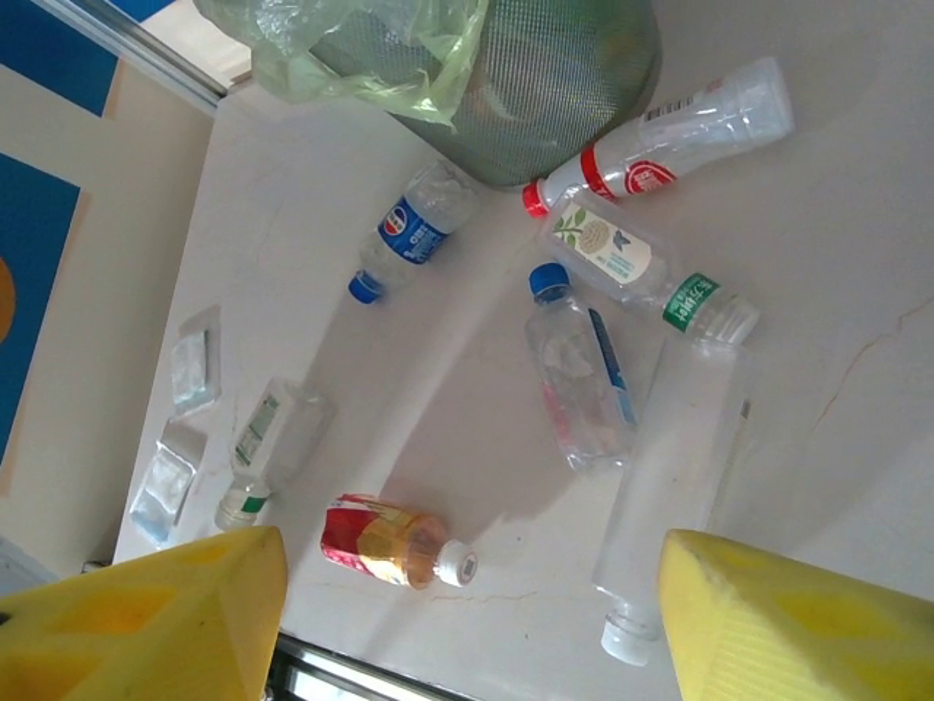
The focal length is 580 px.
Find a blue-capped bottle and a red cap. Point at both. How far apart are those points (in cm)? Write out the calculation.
Blue-capped bottle: pixel (435, 205), depth ≈ 51.2 cm
Red cap: pixel (533, 200), depth ≈ 48.6 cm
Difference across the image ≈ 8.4 cm
Depth difference = 51.2 − 48.6 = 2.6 cm
Straight-line distance = √(difference across the image² + depth difference²) = √(8.4² + 2.6²) = 8.8 cm
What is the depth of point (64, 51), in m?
0.76
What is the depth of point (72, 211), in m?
0.76
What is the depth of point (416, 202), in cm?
51.6
